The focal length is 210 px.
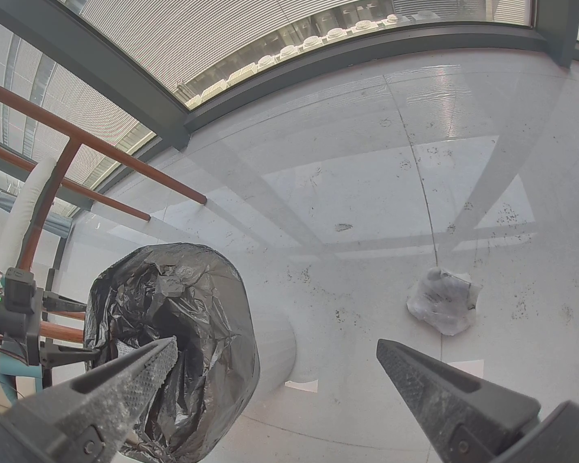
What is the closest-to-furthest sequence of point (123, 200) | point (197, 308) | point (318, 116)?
point (197, 308)
point (318, 116)
point (123, 200)

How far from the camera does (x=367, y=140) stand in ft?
1.470

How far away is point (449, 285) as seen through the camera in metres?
0.218

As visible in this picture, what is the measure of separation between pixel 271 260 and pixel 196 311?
0.937ft

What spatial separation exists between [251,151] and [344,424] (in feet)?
2.267

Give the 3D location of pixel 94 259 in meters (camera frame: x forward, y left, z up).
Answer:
(0.967, 1.175, -0.157)

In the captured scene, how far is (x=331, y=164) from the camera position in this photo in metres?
0.468

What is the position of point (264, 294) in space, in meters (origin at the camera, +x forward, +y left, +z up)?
(0.427, 0.052, -0.130)

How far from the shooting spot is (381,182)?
1.314 feet

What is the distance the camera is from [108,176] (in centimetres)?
117.6

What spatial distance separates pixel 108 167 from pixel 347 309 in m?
1.626

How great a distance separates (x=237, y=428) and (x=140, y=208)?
0.931 metres

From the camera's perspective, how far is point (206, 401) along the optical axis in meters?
0.139

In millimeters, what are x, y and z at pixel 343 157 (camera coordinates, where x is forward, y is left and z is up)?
(459, -123, 167)

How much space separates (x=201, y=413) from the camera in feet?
0.439

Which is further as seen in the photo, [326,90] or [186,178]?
[186,178]

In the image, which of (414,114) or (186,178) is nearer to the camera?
(414,114)

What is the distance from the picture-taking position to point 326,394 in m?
0.303

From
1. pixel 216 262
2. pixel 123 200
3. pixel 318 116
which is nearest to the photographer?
pixel 216 262

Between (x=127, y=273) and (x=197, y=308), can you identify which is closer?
(x=197, y=308)

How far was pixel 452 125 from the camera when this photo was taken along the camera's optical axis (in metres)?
0.367

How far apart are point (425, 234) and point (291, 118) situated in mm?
478

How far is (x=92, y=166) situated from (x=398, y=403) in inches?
74.26
